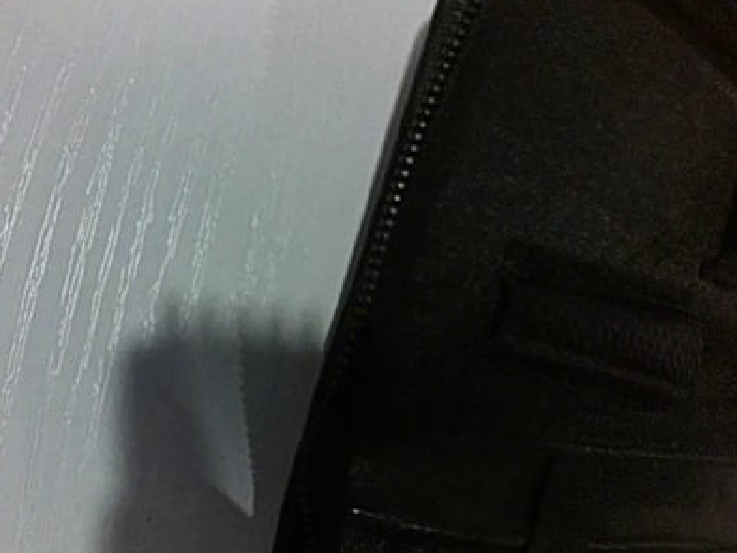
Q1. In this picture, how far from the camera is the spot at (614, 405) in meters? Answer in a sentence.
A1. The estimated depth of the spot at (614, 405) from the camera is 0.122 meters.

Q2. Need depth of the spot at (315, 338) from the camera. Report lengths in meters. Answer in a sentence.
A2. The spot at (315, 338) is at a depth of 0.104 meters.

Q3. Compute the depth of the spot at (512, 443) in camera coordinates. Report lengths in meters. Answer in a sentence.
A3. The spot at (512, 443) is at a depth of 0.110 meters.

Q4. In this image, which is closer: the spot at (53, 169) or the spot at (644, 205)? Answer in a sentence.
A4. Of the spot at (53, 169) and the spot at (644, 205), the shallower in depth is the spot at (53, 169).

